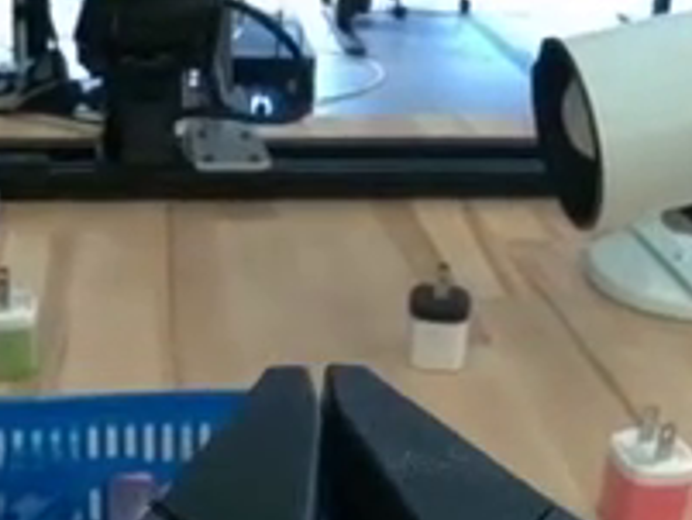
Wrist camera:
Query: Compute the depth of the spot at 411,253 in camera coordinates.
(A) 0.691 m (B) 1.107 m (C) 0.431 m
Result: A
Query: What is the distance between the camera and the spot at 311,342?
(A) 1.075 m (B) 0.317 m (C) 0.584 m (D) 1.979 m
Result: C
Query: The spot at 339,497 and the spot at 177,18: distance?
(A) 0.631 m (B) 1.272 m (C) 2.563 m
Result: A
Query: What's the camera's distance to the spot at 332,487?
(A) 0.148 m (B) 0.091 m
Result: B
Query: Is the spot at 390,311 or is the spot at 339,497 the farther one from the camera?
(A) the spot at 390,311 (B) the spot at 339,497
Result: A
Query: Along the viewing direction, how far away is the spot at 170,273?
(A) 0.643 m (B) 2.581 m (C) 0.321 m (D) 1.288 m
Result: A
